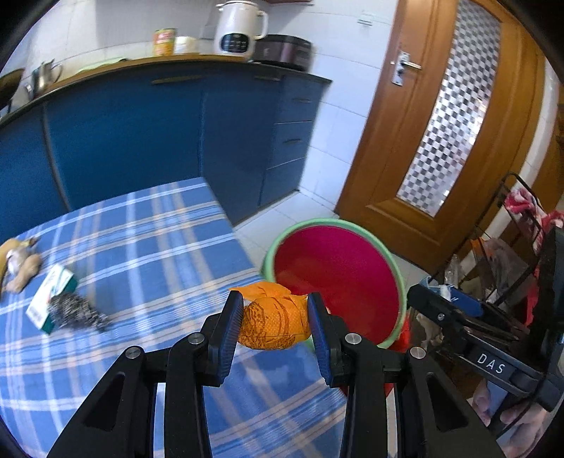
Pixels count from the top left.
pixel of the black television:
Not in frame
measured depth of the surface at (x=312, y=181):
138.0 centimetres
the surface at (x=324, y=338) distance to camera:
8.0 centimetres
closer one (the surface at (x=173, y=303), the blue-and-white plaid tabletop near (x=140, y=246)):
The surface at (x=173, y=303)
